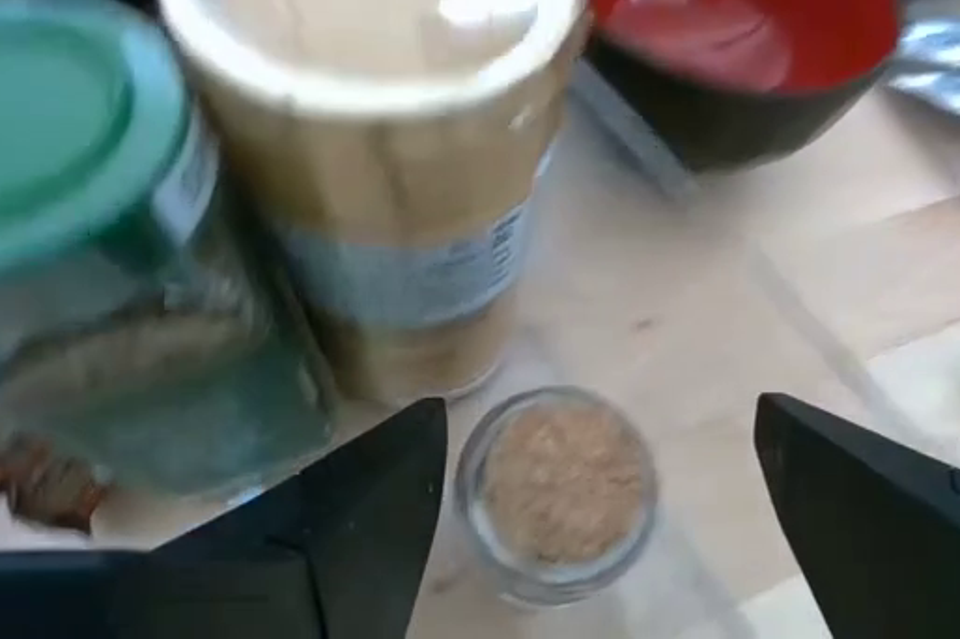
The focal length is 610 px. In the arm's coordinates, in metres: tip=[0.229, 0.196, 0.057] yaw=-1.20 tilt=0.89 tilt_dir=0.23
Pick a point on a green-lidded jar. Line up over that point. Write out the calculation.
Green-lidded jar: pixel (71, 230)
Spot straight below the gripper: (539, 498)
Offset right in the picture ~ -0.072 m
Offset up in the picture ~ 0.003 m
Picture right, in the arm's axes = (cos(yaw), sin(yaw)) = (cos(-1.20), sin(-1.20)) = (0.362, -0.932)
Picture up, in the arm's axes = (-sin(yaw), cos(yaw)) = (0.932, 0.362)
Move = offset right * picture right + offset up * picture up = -0.072 * (0.362, -0.932) + 0.003 * (0.932, 0.362) = (-0.023, 0.068) m
Goal = tip + move = (0.229, 0.196) + (-0.023, 0.068) = (0.206, 0.264) m
Distance to move = sqrt((-0.023)**2 + 0.068**2) = 0.072 m
Lined up to begin with (within 0.02 m)? 0.072 >= 0.02, so no
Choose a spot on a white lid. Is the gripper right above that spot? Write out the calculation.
White lid: pixel (381, 94)
Spot straight below the gripper: (539, 498)
Offset right in the picture ~ -0.039 m
Offset up in the picture ~ 0.023 m
Picture right, in the arm's axes = (cos(yaw), sin(yaw)) = (cos(-1.20), sin(-1.20)) = (0.362, -0.932)
Picture up, in the arm's axes = (-sin(yaw), cos(yaw)) = (0.932, 0.362)
Move = offset right * picture right + offset up * picture up = -0.039 * (0.362, -0.932) + 0.023 * (0.932, 0.362) = (0.007, 0.045) m
Goal = tip + move = (0.229, 0.196) + (0.007, 0.045) = (0.236, 0.241) m
Distance to move = sqrt(0.007**2 + 0.045**2) = 0.046 m
Lined up (within 0.02 m)? 0.046 >= 0.02, so no
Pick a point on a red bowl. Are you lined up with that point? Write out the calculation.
Red bowl: pixel (744, 51)
Spot straight below the gripper: (539, 498)
Offset right in the picture ~ 0.064 m
Offset up in the picture ~ 0.145 m
Picture right, in the arm's axes = (cos(yaw), sin(yaw)) = (cos(-1.20), sin(-1.20)) = (0.362, -0.932)
Picture up, in the arm's axes = (-sin(yaw), cos(yaw)) = (0.932, 0.362)
Move = offset right * picture right + offset up * picture up = 0.064 * (0.362, -0.932) + 0.145 * (0.932, 0.362) = (0.158, -0.007) m
Goal = tip + move = (0.229, 0.196) + (0.158, -0.007) = (0.387, 0.189) m
Distance to move = sqrt(0.158**2 + (-0.007)**2) = 0.158 m
Lined up (within 0.02 m)? 0.158 >= 0.02, so no
